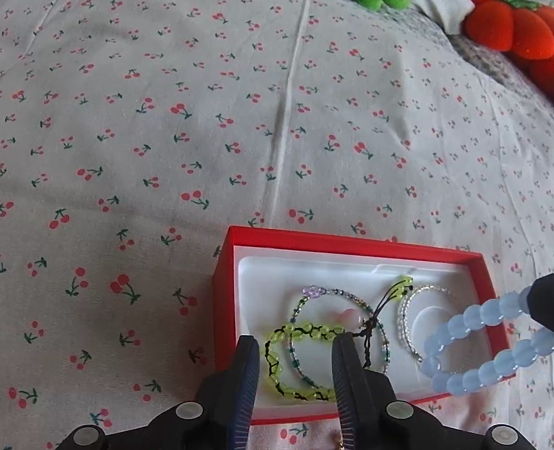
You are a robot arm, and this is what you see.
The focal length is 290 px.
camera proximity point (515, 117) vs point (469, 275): point (469, 275)
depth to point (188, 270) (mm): 203
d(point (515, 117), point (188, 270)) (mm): 539
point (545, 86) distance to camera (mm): 620
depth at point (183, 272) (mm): 201
